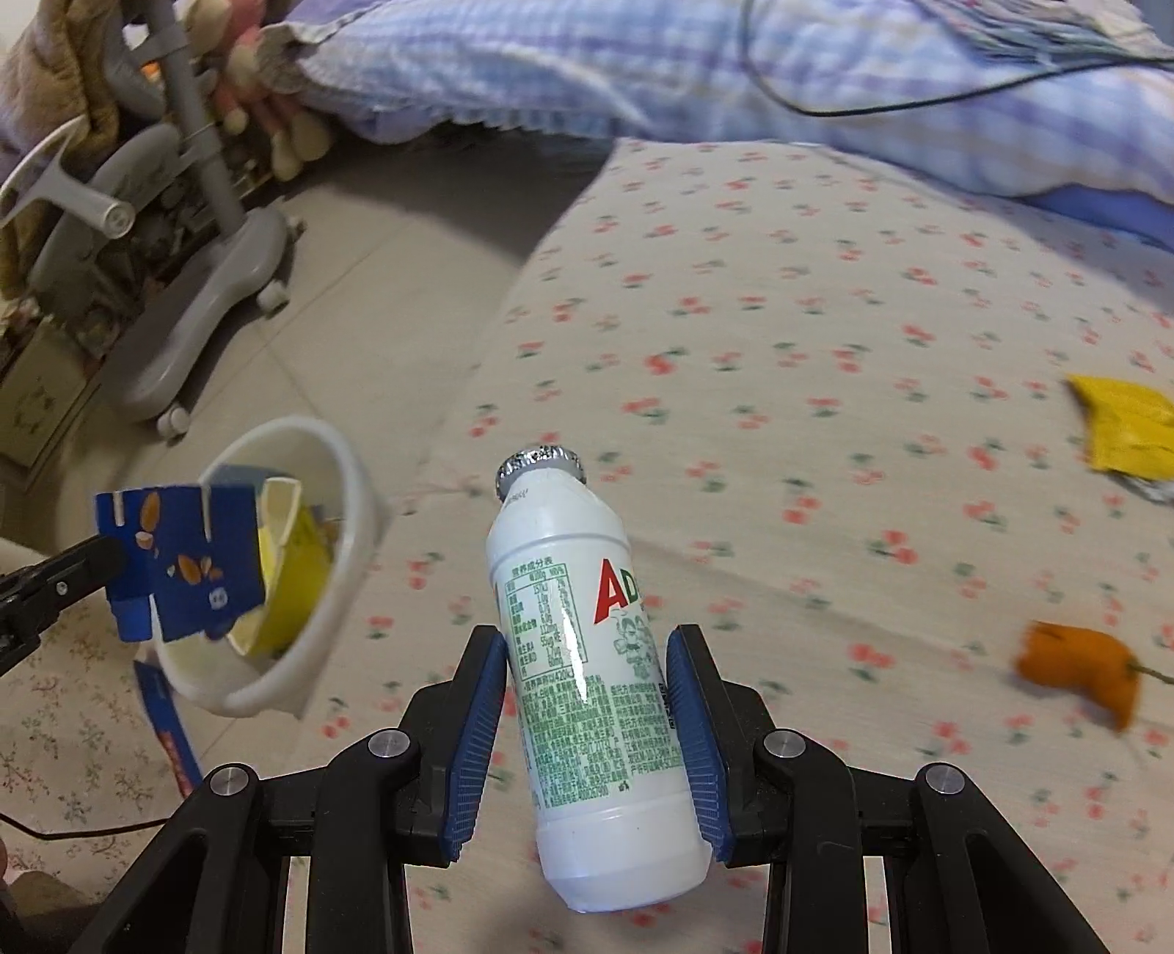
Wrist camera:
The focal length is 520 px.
Can you estimate how wide the white drink bottle near (558, 536) actually is in cm? Format: JSON
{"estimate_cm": 3}
What's the distance from my viewpoint to the bin near (349, 536) in cm? Format: JSON
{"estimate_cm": 23}
How far off is the cherry-print mat near (808, 331) from whoever took this picture in cm? Format: JSON
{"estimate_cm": 21}
what depth is the white drink bottle near (558, 536) at
I need it in cm. Format: JSON
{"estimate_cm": 11}
